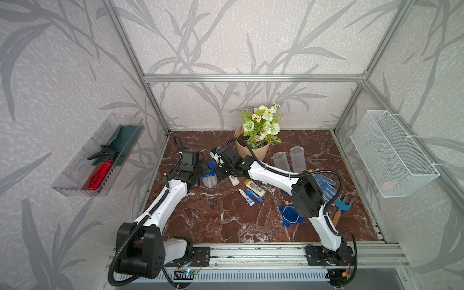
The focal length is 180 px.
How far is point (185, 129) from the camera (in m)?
1.261
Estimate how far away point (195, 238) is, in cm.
80.3
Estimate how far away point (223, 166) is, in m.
0.792
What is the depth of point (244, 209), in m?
0.887
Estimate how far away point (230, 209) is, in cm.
88.7
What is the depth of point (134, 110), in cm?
92.9
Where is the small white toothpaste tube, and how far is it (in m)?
(251, 202), 0.899 m
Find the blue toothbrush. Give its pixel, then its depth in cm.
(248, 192), 92.7 cm
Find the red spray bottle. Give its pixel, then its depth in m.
(97, 179), 0.592 m
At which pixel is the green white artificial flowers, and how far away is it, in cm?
(260, 128), 86.0 cm
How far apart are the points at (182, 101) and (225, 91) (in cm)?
27.8
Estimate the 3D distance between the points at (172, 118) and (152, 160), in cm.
30.2
